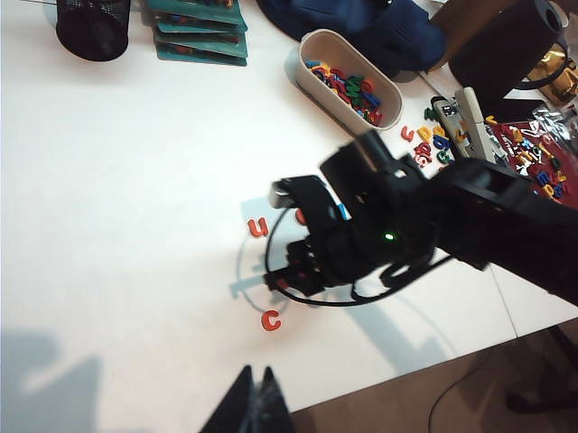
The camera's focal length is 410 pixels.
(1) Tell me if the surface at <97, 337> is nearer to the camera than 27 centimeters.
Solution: Nope.
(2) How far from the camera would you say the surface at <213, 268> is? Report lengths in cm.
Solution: Approximately 48.3 centimeters.
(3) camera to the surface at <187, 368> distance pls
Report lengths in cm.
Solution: Approximately 43.1 centimeters.
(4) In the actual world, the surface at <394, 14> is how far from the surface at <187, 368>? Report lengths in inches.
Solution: Approximately 23.0 inches.
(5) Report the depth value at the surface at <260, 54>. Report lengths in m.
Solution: Approximately 0.642 meters.
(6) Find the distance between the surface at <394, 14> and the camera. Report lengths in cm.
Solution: Approximately 64.4 centimeters.
